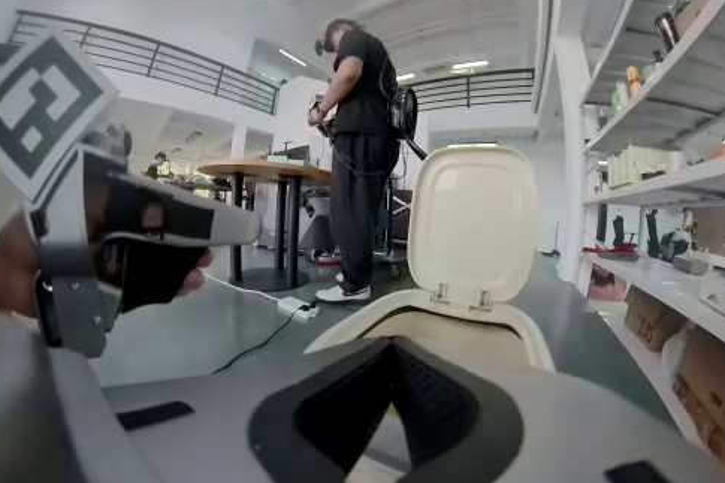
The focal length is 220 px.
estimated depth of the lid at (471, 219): 33.2 cm
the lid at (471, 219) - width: 18.5 cm
